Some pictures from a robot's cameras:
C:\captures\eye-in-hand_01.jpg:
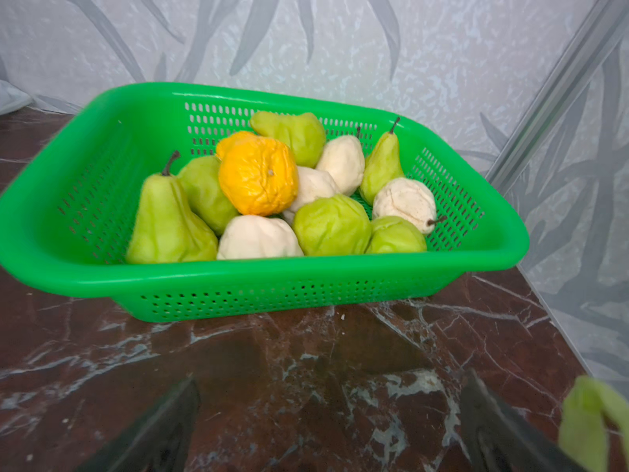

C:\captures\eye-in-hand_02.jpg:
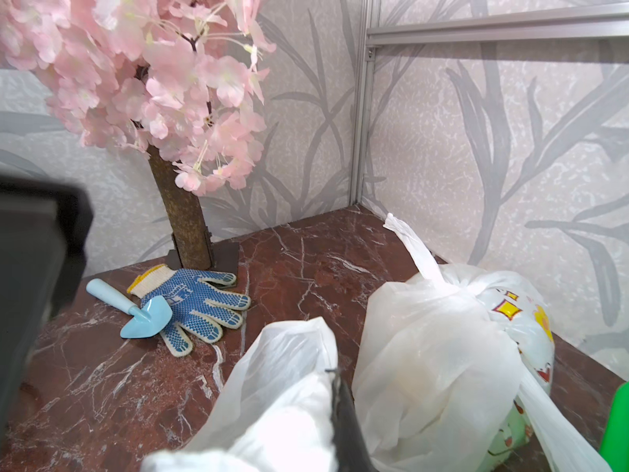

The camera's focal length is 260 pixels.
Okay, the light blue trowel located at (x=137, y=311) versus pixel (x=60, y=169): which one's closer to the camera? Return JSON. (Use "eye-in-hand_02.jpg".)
{"estimate": "light blue trowel located at (x=137, y=311)"}
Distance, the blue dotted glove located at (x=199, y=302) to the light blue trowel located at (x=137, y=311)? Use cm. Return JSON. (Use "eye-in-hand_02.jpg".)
{"estimate_cm": 9.1}
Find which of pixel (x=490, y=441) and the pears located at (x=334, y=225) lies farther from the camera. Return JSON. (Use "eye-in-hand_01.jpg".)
{"estimate": "pears located at (x=334, y=225)"}
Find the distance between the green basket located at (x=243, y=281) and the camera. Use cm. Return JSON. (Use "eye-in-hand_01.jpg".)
{"estimate_cm": 15.1}
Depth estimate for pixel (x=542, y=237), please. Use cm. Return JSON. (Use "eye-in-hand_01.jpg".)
{"estimate_cm": 39.0}
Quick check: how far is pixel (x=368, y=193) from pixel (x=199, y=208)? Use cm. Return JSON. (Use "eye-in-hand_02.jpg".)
{"estimate_cm": 48.4}
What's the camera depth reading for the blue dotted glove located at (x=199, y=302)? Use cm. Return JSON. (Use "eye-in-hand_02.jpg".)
{"estimate_cm": 46.0}
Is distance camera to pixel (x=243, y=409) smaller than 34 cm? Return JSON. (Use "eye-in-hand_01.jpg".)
{"estimate": true}
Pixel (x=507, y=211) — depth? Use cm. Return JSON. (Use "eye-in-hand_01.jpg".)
{"estimate_cm": 23.7}
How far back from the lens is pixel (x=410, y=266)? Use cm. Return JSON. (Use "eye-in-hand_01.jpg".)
{"estimate_cm": 17.5}
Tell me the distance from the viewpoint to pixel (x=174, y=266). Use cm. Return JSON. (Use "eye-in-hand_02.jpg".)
{"estimate_cm": 53.1}
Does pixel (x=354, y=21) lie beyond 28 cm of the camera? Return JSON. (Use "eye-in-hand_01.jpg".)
{"estimate": true}
